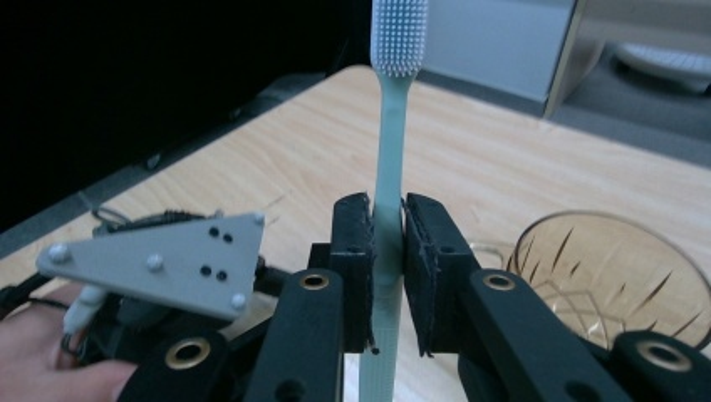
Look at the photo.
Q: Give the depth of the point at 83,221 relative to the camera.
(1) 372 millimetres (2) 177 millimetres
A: 1
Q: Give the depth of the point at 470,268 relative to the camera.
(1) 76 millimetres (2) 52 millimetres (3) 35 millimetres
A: 1
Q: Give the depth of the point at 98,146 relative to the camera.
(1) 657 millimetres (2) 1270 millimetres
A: 2
